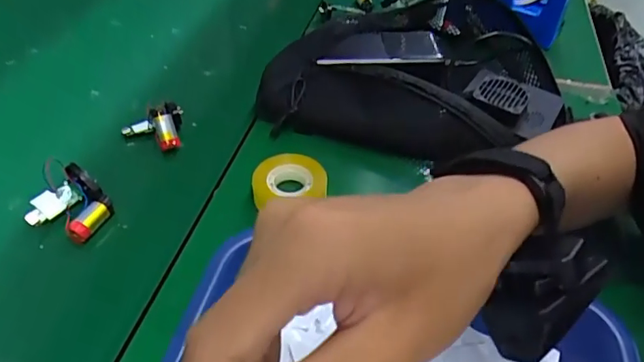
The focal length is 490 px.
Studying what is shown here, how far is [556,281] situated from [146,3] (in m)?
1.476

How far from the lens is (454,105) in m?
0.396

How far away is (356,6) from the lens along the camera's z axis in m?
0.641

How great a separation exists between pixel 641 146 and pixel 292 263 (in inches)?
10.54

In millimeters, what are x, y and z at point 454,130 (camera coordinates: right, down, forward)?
(109, -41, 403)

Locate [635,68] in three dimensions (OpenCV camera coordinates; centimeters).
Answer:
(61.2, -22.0, 96.0)

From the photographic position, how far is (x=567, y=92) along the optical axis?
514 millimetres

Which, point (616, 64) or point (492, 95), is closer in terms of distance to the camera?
point (492, 95)

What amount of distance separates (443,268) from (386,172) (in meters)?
0.284

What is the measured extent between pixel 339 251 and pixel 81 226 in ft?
0.907

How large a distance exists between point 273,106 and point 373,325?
334 mm

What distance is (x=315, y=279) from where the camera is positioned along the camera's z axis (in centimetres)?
13.8

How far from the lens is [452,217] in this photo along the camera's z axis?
0.179 metres

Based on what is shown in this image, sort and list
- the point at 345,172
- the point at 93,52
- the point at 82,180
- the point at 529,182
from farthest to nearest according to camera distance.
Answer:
the point at 93,52 > the point at 345,172 > the point at 82,180 > the point at 529,182

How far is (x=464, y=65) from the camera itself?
47.6 centimetres

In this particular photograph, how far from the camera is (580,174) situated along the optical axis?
0.284 meters

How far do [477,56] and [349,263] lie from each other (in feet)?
1.296

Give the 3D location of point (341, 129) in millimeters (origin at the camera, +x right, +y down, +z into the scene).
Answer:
(17, -47, 442)

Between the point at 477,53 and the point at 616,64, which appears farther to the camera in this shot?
the point at 616,64

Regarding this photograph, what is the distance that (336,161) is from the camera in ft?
1.462

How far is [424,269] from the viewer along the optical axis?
0.516 feet

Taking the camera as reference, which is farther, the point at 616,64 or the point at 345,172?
the point at 616,64

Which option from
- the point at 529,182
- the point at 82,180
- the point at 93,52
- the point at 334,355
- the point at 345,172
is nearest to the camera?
the point at 334,355
